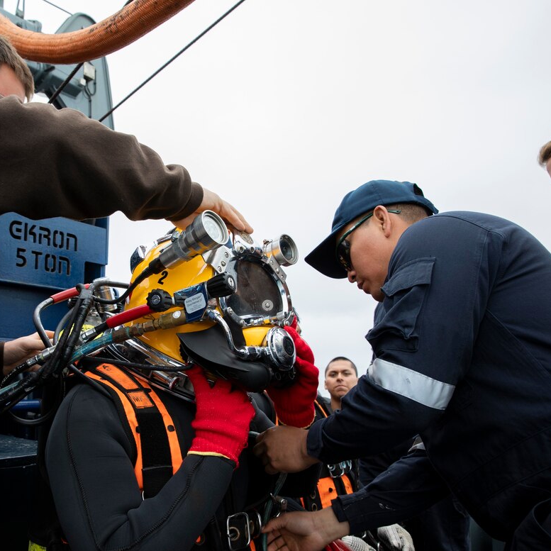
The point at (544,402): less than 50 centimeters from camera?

nope

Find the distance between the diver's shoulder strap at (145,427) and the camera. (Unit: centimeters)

roughly 112.6 centimeters

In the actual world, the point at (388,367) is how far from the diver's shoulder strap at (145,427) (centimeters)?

roughly 41.8 centimeters

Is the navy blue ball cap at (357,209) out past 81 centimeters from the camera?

yep

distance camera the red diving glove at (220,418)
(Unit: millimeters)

roughly 1134 millimeters

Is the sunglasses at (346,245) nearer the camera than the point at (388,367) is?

nope

